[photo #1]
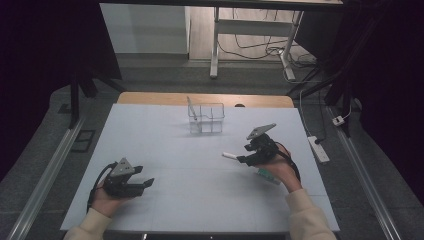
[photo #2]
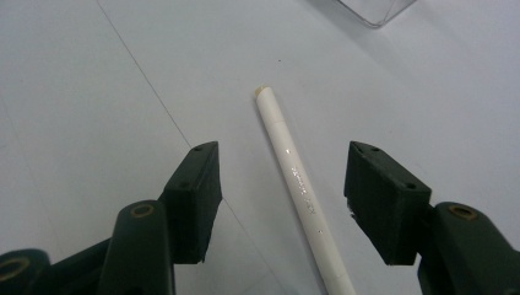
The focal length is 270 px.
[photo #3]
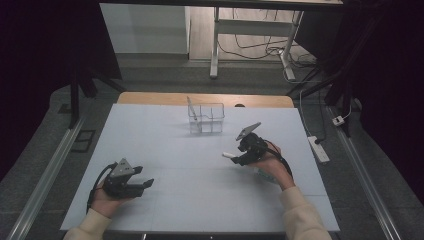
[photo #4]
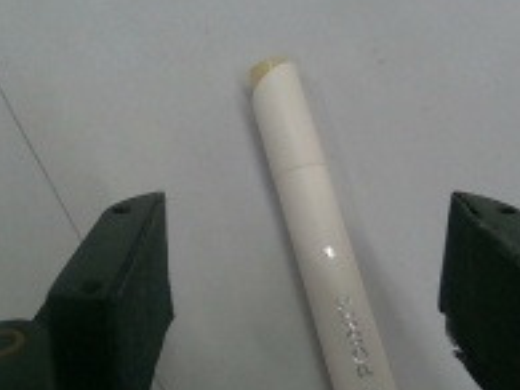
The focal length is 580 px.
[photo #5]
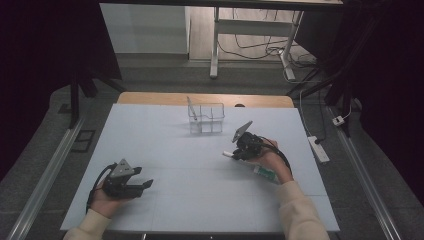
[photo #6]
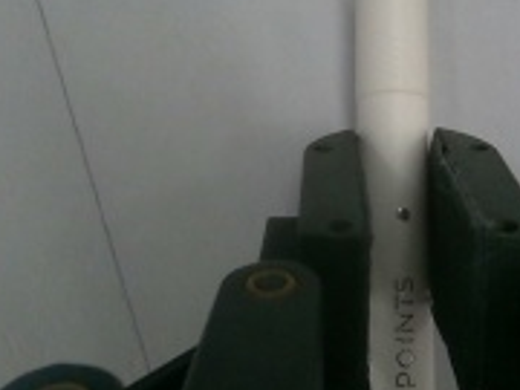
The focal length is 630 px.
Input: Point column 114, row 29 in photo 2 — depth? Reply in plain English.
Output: Estimated at 20.7 centimeters.
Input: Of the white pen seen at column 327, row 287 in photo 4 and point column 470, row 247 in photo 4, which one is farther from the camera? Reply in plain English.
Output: It's the white pen seen at column 327, row 287 in photo 4.
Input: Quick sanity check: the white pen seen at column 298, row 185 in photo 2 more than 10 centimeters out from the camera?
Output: Yes.
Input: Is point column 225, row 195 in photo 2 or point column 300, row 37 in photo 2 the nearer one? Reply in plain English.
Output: Pretty sure it's point column 225, row 195 in photo 2.
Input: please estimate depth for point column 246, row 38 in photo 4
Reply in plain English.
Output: Maybe 15.1 centimeters.
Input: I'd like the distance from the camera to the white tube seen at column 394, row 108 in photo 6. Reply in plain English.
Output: Roughly 8.9 centimeters from the viewpoint.
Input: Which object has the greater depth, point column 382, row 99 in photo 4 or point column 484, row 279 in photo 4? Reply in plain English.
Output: Point column 382, row 99 in photo 4.
